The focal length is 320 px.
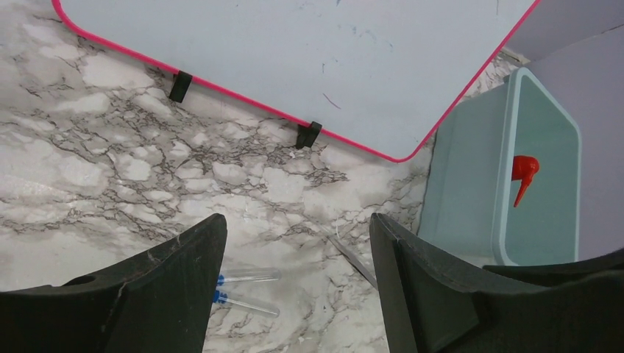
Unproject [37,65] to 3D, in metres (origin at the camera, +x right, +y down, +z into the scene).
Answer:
(-0.241, -0.100, 0.274)

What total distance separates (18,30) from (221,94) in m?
0.175

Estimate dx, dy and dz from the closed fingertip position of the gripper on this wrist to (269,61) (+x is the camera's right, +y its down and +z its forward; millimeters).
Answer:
(-39, -140, 175)

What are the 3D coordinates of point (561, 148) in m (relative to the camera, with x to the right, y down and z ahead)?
(0.423, -0.055, 0.540)

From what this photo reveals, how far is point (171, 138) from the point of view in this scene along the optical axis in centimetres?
32.6

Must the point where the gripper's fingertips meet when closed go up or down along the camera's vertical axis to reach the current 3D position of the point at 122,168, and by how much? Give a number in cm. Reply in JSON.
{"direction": "up", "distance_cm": 3.0}

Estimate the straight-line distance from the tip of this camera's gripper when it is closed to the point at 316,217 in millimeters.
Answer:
259

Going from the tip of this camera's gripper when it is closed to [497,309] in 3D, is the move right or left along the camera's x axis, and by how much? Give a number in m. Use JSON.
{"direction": "right", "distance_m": 0.036}

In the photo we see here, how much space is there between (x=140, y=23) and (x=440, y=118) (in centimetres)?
35.3

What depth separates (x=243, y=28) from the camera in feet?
0.983

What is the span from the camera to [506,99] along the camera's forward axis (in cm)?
43.9

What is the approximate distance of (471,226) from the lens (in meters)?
0.412

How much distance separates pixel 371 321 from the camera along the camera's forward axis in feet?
1.429

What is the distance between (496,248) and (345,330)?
0.211m

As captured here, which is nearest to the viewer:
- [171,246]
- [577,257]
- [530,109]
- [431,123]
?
[171,246]

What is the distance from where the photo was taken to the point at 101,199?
288 millimetres

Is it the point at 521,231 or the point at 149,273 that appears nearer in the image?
the point at 149,273

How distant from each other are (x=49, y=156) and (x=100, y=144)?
0.127 ft

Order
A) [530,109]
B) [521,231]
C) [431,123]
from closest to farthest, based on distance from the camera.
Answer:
[431,123] → [530,109] → [521,231]

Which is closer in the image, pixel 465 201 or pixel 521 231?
pixel 465 201

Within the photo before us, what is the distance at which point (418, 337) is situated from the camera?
0.279ft

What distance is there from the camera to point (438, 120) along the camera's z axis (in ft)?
1.375

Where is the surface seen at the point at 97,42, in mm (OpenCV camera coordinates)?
(-207, -131, 299)

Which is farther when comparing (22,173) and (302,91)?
(302,91)

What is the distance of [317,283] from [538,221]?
396 millimetres

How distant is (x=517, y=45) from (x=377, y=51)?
1.983 ft

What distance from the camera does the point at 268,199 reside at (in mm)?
375
